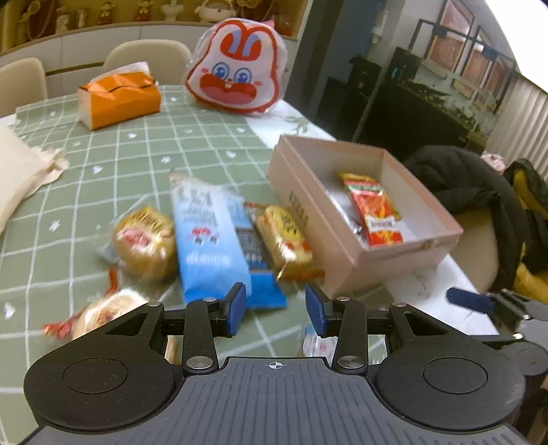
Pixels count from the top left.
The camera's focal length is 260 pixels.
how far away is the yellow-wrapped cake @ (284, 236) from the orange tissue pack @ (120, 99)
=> Around 38.0 centimetres
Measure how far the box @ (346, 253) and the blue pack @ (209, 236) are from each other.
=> Around 11.4 centimetres
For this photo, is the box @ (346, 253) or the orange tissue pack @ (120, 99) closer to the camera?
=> The box
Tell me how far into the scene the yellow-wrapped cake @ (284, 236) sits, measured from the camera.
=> Around 24.2 centimetres
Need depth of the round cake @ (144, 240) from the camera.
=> Around 18.9 centimetres
